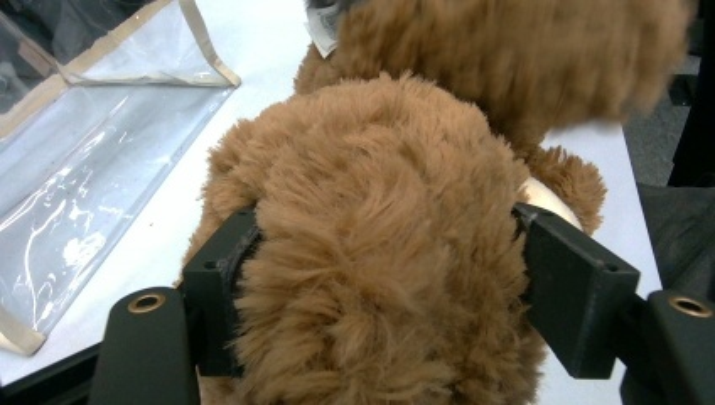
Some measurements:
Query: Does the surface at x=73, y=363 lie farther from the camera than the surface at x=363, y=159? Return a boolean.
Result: False
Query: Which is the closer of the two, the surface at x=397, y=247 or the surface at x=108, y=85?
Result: surface at x=397, y=247
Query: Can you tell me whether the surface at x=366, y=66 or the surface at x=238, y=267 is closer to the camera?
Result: surface at x=238, y=267
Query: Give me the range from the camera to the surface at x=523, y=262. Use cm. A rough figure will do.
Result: 9
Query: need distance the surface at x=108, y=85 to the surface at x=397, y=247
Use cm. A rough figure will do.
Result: 41
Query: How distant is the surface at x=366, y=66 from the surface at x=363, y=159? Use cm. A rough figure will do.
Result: 8
